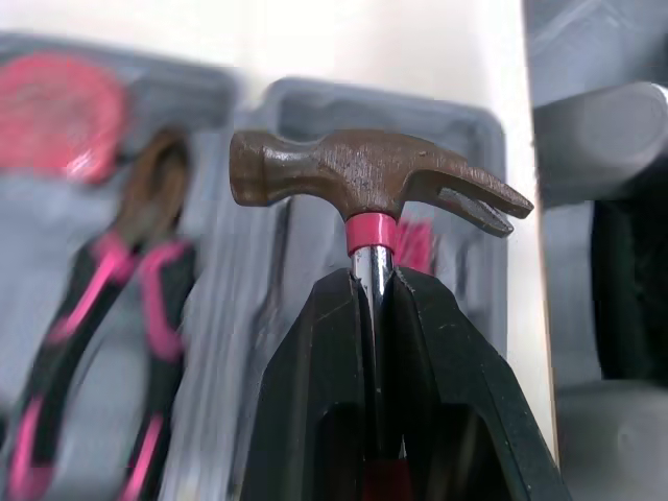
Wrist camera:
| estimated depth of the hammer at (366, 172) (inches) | 3.9 |
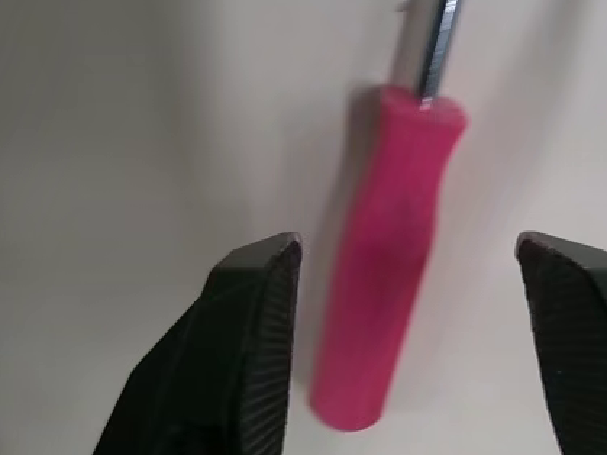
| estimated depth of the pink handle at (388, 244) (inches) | 4.7 |
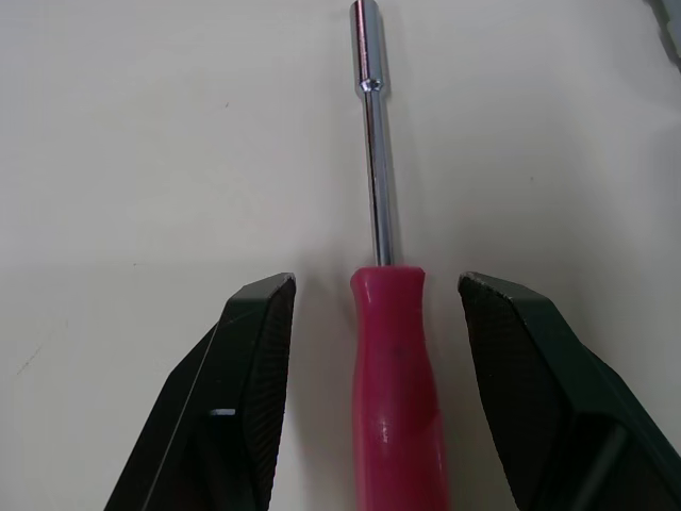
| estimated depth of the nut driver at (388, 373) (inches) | 3.6 |
